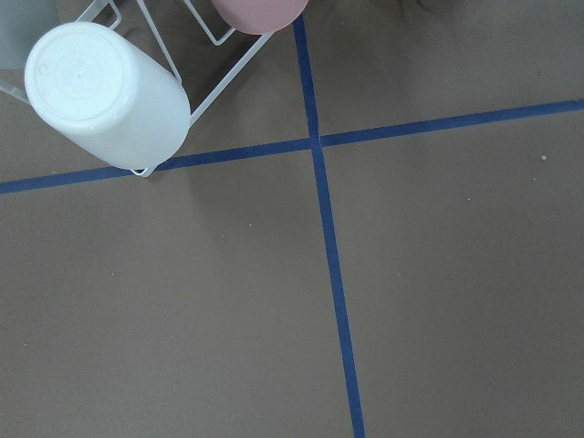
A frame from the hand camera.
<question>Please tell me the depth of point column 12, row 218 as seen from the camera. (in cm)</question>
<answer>36.4cm</answer>
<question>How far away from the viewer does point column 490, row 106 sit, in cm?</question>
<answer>37.0cm</answer>
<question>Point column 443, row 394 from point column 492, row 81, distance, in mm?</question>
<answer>275mm</answer>
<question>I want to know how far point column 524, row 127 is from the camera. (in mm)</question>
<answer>370mm</answer>
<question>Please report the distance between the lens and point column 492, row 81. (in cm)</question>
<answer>37.0cm</answer>
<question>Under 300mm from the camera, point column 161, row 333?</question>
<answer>no</answer>
